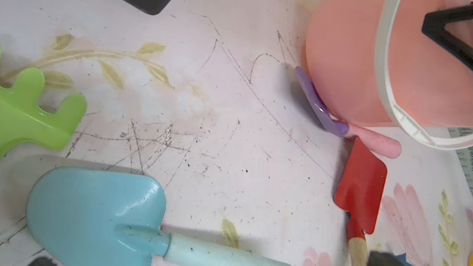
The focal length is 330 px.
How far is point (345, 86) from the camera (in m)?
0.34
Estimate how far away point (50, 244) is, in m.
0.18
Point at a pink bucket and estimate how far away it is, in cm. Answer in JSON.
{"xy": [426, 71], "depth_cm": 27.6}
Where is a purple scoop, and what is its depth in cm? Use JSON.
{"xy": [332, 125], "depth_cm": 37.3}
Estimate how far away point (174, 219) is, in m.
0.25
